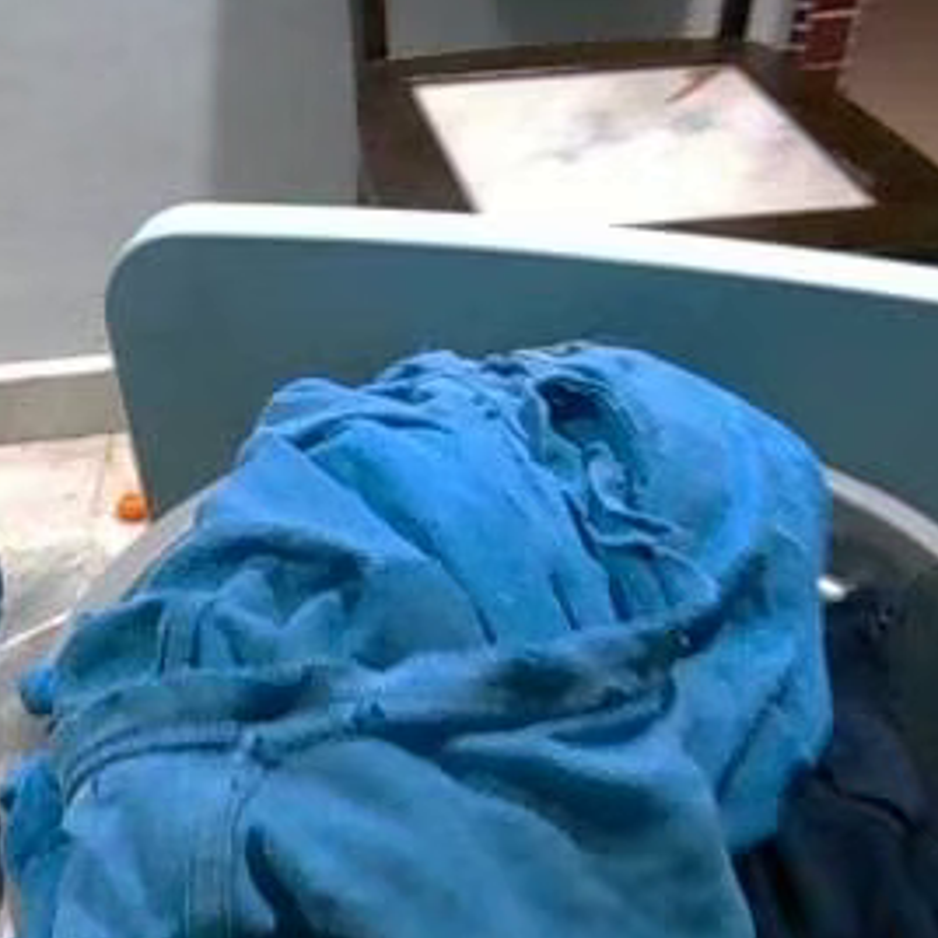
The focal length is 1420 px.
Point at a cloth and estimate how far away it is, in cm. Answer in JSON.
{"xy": [435, 733], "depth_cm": 30.6}
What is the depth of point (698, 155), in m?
1.049
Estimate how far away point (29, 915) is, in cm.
34.0
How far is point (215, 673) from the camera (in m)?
0.301
